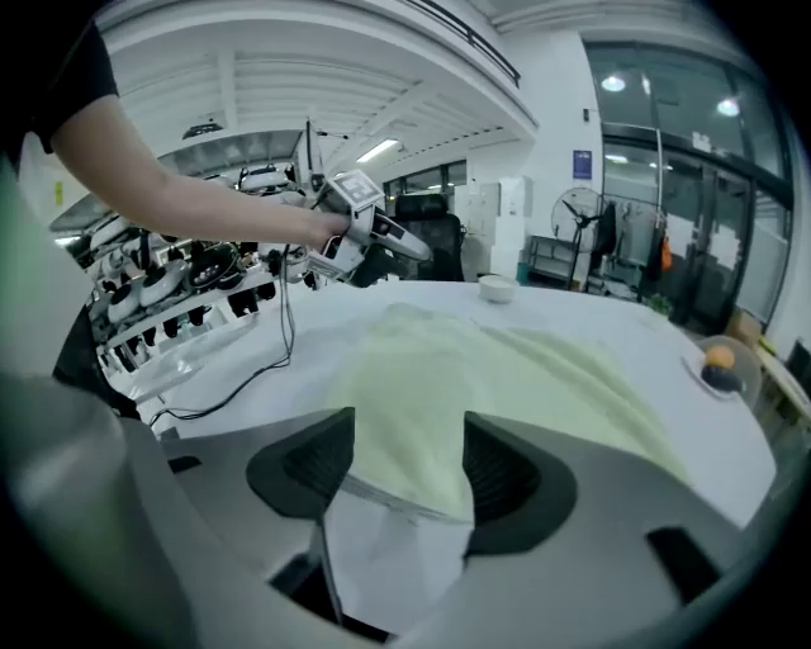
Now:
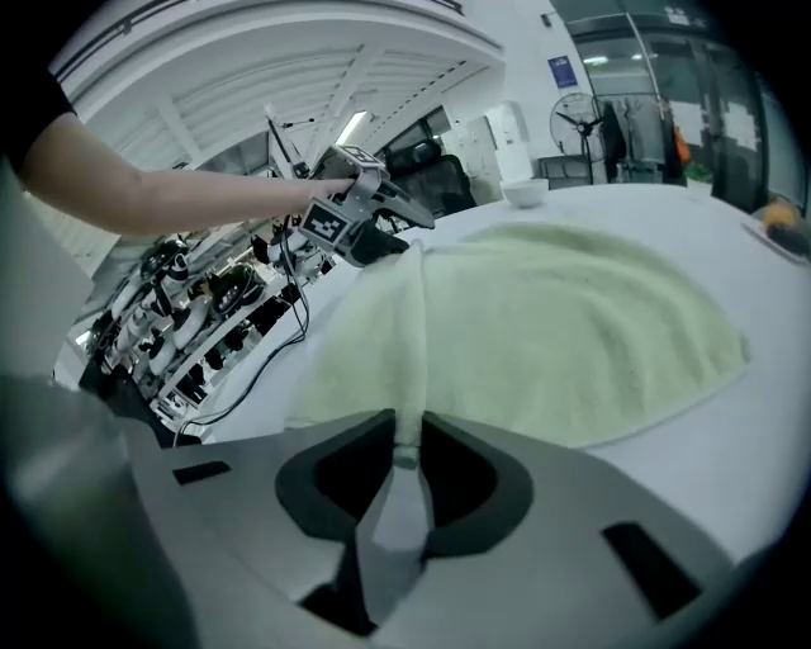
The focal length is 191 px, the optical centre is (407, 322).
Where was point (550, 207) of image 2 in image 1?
[517, 306]
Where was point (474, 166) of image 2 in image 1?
[474, 224]
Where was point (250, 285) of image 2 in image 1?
[231, 270]
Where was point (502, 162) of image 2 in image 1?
[499, 229]
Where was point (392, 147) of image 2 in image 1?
[409, 180]
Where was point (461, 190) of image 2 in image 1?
[453, 250]
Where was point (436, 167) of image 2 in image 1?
[438, 222]
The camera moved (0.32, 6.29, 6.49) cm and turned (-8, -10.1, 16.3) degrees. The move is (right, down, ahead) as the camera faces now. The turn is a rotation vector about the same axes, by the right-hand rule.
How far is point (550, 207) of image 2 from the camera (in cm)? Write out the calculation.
Same point in image 1: (517, 306)
Lens distortion: too large to triangulate
Depth by eye ≈ 29.2 cm
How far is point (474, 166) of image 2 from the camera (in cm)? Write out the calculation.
Same point in image 1: (474, 224)
Lens distortion: too large to triangulate
Depth by eye ≈ 246.9 cm
